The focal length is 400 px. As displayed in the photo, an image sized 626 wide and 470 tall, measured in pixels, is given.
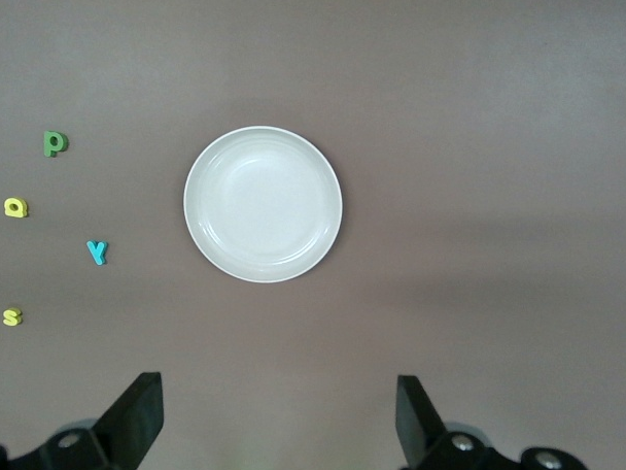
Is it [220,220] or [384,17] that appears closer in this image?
[384,17]

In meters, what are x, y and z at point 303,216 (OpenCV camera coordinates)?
(-0.013, -0.023, 0.521)

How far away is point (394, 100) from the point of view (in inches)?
19.20

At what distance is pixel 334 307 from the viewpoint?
0.555 m

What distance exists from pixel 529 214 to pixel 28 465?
1.821 feet

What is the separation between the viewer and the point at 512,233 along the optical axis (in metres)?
0.525

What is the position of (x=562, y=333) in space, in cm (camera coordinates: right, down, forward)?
(35.1, 13.9, 55.7)

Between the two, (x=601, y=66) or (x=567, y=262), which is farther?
(x=567, y=262)

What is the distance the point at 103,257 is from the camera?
544 mm

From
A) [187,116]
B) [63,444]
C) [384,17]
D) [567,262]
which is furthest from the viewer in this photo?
[567,262]

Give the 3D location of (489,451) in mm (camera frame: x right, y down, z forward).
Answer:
(45, 56, 101)

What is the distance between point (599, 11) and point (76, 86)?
62.8 centimetres

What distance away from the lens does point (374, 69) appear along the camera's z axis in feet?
1.573

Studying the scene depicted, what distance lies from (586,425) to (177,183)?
68.6cm

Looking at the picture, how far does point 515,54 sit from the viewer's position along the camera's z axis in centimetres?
47.3

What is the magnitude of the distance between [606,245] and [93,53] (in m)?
0.699

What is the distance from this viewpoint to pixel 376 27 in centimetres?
46.8

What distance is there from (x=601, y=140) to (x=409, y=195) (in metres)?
0.245

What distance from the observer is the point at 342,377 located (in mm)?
582

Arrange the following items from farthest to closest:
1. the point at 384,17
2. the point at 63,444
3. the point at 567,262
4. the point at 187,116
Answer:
the point at 567,262 > the point at 187,116 > the point at 384,17 > the point at 63,444

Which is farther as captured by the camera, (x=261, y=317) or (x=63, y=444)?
(x=261, y=317)

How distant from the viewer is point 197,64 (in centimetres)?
48.1

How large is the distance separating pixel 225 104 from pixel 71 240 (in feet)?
0.932
